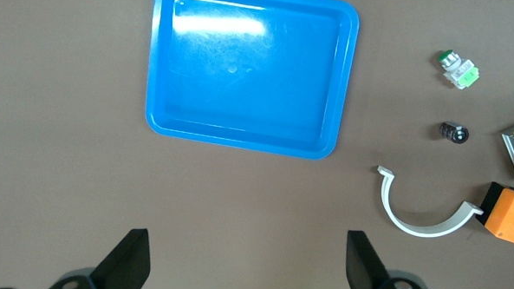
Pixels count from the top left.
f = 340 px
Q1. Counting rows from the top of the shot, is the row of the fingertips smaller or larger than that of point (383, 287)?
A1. Smaller.

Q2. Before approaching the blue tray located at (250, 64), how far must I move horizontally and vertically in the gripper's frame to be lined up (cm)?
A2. Left 2 centimetres, then up 13 centimetres.

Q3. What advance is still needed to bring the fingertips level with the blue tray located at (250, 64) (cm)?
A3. 43 centimetres.

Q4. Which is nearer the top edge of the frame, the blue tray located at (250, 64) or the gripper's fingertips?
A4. The blue tray located at (250, 64).

